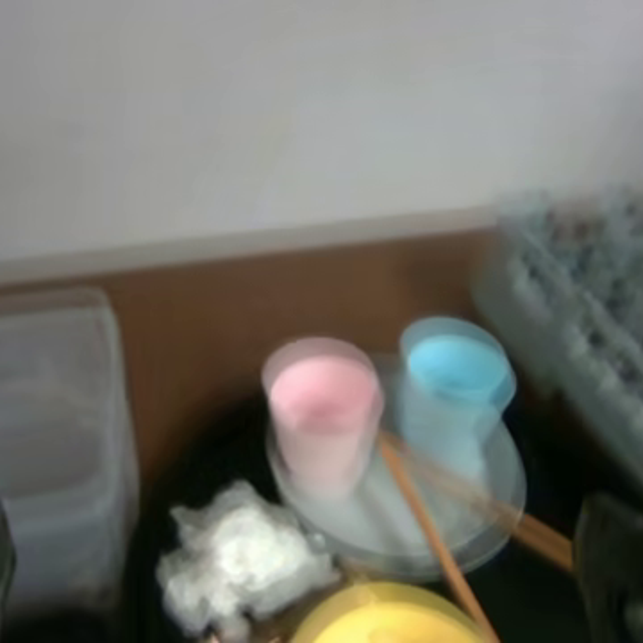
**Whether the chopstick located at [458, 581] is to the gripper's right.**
yep

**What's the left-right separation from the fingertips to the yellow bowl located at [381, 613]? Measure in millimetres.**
From here, 47 mm right.

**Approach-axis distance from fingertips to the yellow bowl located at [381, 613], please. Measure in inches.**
Approximately 5.8 in.

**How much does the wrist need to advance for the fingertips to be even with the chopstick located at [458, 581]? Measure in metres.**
That'd be 0.179 m.

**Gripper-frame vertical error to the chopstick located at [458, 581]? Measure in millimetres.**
You'd move 228 mm down.

